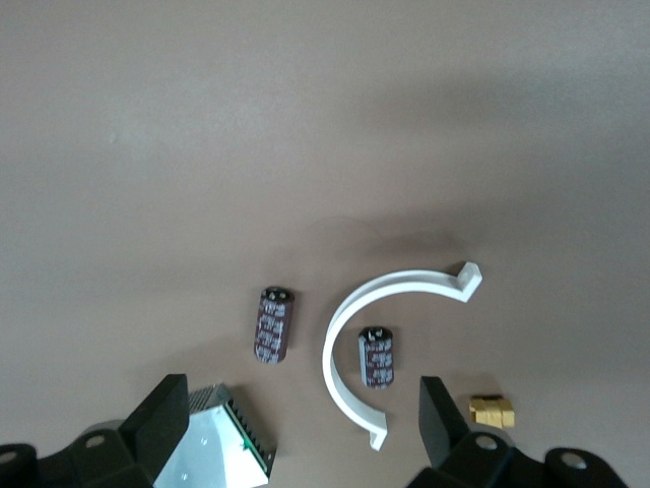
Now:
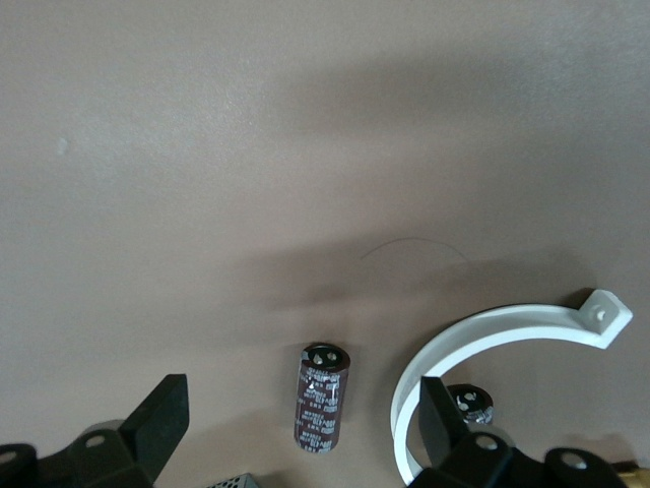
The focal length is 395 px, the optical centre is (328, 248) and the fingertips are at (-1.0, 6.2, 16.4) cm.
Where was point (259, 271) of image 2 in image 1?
[236, 235]
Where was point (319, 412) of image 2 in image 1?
[270, 332]
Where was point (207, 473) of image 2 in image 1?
[192, 380]
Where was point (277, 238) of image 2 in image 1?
[250, 212]
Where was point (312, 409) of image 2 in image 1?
[265, 330]
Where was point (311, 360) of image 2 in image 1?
[267, 296]
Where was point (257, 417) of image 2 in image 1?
[229, 339]
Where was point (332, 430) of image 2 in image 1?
[279, 346]
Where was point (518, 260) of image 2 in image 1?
[414, 238]
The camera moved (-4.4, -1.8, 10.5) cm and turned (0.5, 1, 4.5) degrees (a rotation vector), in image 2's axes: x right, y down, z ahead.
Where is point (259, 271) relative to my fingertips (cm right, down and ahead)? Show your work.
Match in image 1: (236, 235)
Lens distortion: small
With the camera's turn undone = (236, 235) rotated by (-0.5, -1, -4.5) degrees = (228, 246)
Disparity in x = 228 − 259 = -31 px
Pixels from centre = 228 − 328 = -100 px
Depth = (focal length × move right − pixels from centre × move ahead) ÷ disparity = (395 × (-4.4) − (-100) × 10.5) ÷ (-31) = (-1738 − (-1050)) ÷ (-31) = -688 ÷ (-31) = 22.2 cm
Right of the camera = (x − centre x) × depth ÷ focal length = (259 − 328) × 22.2 ÷ 395 = -3.9 cm
Down from the camera = (y − centre y) × depth ÷ focal length = (271 − 248) × 22.2 ÷ 395 = 1.3 cm
Offset = (right, down, depth) − fingertips = (-3.9, 1.3, 22.2) − (-1.0, 6.2, 16.4) = (-2.9, -4.9, 5.8) cm
If I closed now, would that point be between the fingertips? no
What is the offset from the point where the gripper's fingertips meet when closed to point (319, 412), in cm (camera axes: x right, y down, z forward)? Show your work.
Match in image 1: (270, 332)
Lens distortion: small
With the camera's turn undone = (270, 332) rotated by (-0.5, -1, -4.5) degrees = (270, 340)
Disparity in y = 340 − 412 = -72 px
Pixels from centre = 340 − 248 = 92 px
Depth = (focal length × move down − pixels from centre × move ahead) ÷ disparity = (395 × (-1.8) − 92 × 10.5) ÷ (-72) = (-711 − 966) ÷ (-72) = -1677 ÷ (-72) = 23.3 cm
Right of the camera = (x − centre x) × depth ÷ focal length = (319 − 328) × 23.3 ÷ 395 = -0.5 cm
Down from the camera = (y − centre y) × depth ÷ focal length = (412 − 248) × 23.3 ÷ 395 = 9.7 cm
Offset = (right, down, depth) − fingertips = (-0.5, 9.7, 23.3) − (-1.0, 6.2, 16.4) = (0.5, 3.5, 6.9) cm
If I closed now, would that point be between the fingertips? no
